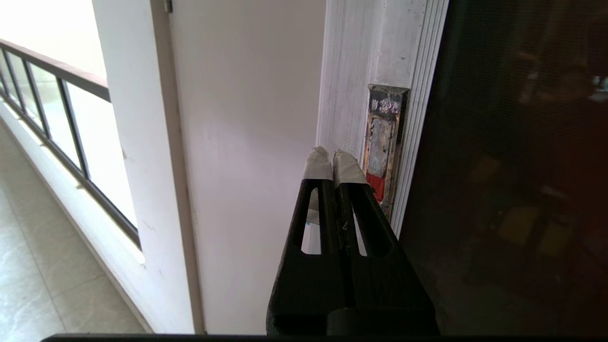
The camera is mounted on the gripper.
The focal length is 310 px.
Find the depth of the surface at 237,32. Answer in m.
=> 0.565
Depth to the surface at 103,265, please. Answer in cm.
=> 200.0
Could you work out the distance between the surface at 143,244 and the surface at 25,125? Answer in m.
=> 3.027
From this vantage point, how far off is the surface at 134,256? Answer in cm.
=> 142.3
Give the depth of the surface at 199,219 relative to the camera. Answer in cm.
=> 89.3
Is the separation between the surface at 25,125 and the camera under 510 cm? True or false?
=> true
